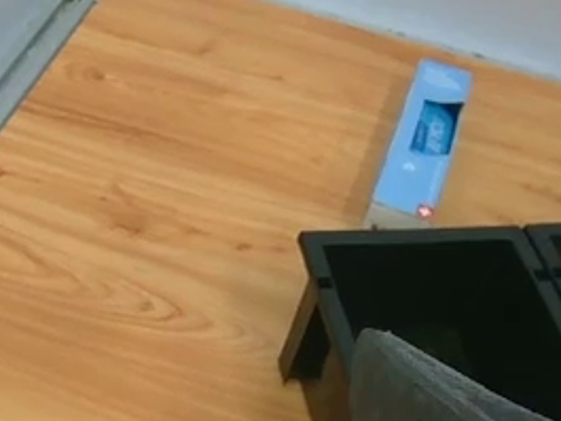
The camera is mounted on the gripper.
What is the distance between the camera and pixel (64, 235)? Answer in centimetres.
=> 53.4
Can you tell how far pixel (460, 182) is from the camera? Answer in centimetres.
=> 64.3
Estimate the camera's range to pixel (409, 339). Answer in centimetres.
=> 52.9
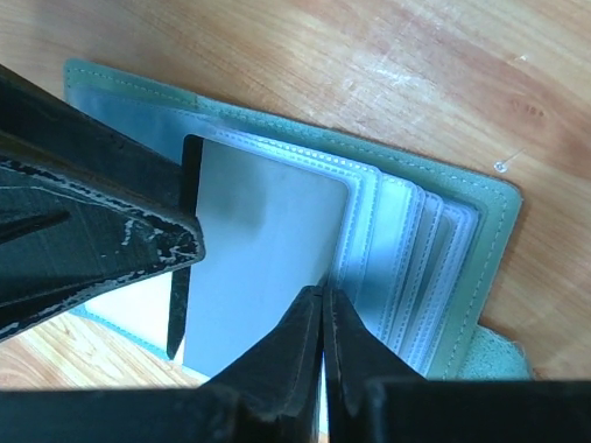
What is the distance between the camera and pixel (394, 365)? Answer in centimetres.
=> 8.5
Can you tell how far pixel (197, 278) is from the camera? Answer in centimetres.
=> 17.2
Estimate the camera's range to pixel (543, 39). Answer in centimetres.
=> 11.5
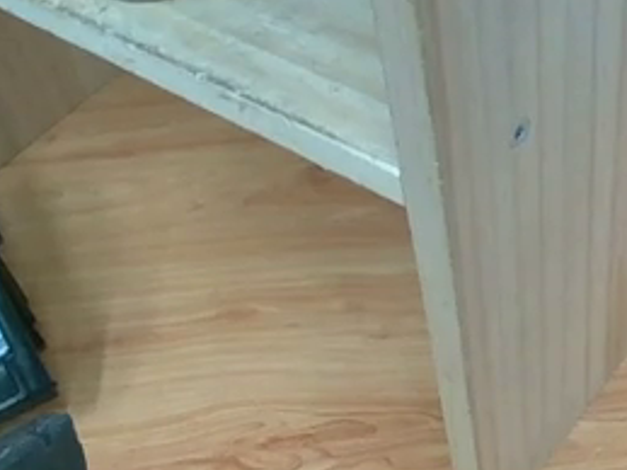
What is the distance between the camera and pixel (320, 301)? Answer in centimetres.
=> 54.0
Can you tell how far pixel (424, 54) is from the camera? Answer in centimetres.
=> 24.7
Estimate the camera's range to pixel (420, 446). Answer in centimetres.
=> 47.2
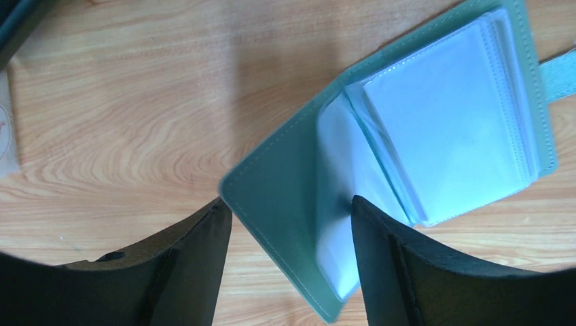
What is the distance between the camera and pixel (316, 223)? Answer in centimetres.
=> 13.7
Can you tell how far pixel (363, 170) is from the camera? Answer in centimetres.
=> 14.9
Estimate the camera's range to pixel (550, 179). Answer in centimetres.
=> 16.5
